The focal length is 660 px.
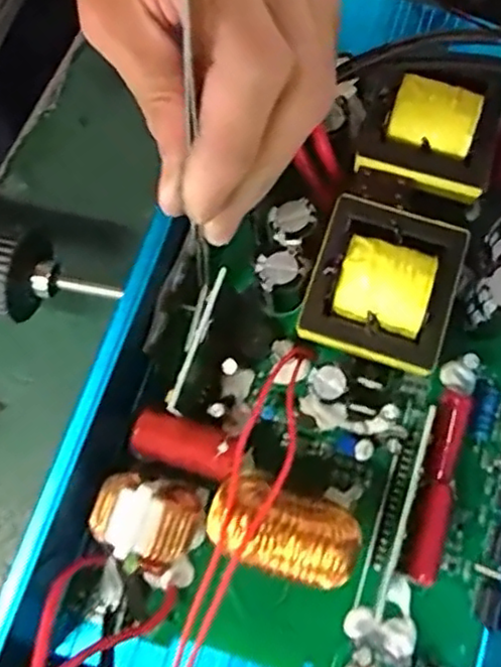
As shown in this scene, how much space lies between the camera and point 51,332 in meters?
0.256

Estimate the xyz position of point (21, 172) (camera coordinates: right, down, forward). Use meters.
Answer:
(-0.092, -0.068, 0.271)

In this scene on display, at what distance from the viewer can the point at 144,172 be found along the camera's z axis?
26.3 cm

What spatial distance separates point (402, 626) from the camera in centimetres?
20.9

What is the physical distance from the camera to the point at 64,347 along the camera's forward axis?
0.256 meters

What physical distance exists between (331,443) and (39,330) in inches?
4.58

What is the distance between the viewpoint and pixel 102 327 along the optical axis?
254mm

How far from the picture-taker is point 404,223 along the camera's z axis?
20.2cm

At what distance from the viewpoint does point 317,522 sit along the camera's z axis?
0.179 metres

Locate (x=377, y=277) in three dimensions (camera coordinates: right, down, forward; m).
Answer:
(0.039, -0.019, 0.197)

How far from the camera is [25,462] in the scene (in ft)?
0.831

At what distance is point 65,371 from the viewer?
0.838 feet

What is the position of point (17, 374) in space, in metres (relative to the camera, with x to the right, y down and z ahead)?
(-0.084, 0.012, 0.256)

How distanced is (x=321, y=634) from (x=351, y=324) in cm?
9.5
